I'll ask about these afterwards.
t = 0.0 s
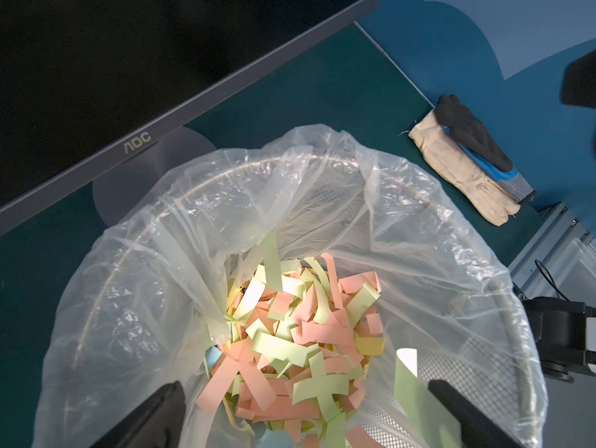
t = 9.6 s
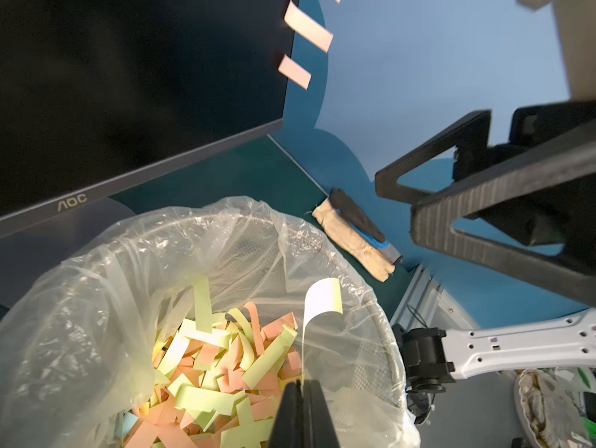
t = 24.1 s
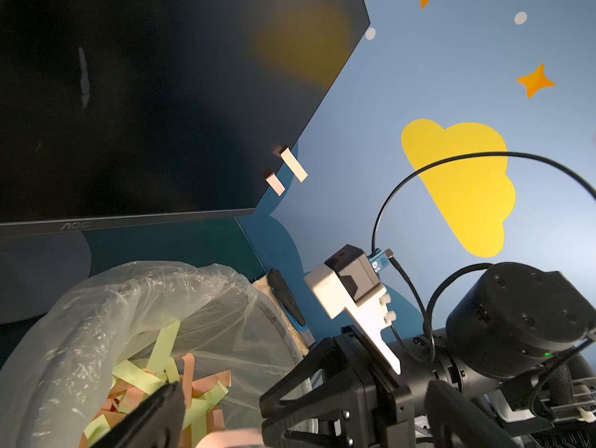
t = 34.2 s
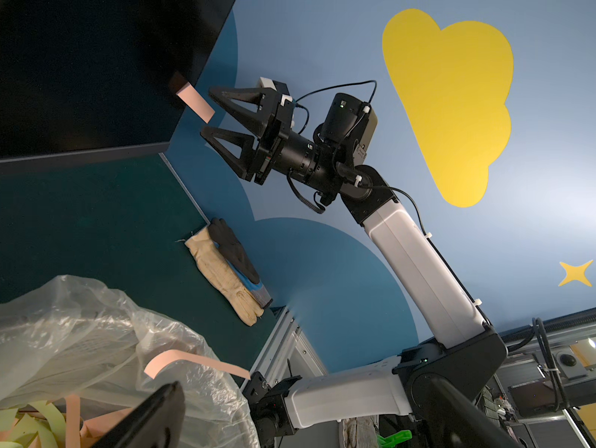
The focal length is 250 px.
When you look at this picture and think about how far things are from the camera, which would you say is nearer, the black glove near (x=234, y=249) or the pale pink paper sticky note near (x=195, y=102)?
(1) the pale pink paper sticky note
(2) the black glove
1
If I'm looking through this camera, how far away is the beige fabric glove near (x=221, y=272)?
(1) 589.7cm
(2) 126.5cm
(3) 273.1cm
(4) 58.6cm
4
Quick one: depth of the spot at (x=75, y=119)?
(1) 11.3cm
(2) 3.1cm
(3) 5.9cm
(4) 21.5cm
4
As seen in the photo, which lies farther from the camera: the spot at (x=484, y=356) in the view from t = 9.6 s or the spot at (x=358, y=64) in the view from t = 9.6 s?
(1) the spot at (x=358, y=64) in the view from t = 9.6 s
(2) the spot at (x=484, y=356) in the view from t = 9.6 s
1
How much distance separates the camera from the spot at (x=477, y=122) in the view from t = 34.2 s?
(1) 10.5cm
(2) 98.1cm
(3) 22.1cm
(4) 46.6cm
4
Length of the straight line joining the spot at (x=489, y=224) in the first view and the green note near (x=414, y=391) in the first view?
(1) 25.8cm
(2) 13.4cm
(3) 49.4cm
3
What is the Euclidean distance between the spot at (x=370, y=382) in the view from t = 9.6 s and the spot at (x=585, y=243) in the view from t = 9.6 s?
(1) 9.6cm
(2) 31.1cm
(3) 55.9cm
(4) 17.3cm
4
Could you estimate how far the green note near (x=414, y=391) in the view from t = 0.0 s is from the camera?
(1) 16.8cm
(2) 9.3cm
2
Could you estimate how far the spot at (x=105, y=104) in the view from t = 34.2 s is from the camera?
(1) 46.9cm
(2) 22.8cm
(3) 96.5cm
2
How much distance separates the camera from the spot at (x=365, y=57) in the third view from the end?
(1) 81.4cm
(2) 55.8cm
2
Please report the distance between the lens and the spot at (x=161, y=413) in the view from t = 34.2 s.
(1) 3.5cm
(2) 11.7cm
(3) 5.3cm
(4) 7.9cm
4
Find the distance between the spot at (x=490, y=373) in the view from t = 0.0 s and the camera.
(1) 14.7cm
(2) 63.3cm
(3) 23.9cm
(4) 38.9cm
1
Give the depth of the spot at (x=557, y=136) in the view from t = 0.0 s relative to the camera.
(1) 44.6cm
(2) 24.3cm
1
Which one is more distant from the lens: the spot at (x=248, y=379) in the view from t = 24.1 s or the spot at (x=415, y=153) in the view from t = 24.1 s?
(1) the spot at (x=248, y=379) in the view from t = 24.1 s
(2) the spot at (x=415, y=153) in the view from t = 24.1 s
2
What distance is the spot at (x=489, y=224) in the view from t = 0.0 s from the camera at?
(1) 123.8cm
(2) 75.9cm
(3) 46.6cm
3
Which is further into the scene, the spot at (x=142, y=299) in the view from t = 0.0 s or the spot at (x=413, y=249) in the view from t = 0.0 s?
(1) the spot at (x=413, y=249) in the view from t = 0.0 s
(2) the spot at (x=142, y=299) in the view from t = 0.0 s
1
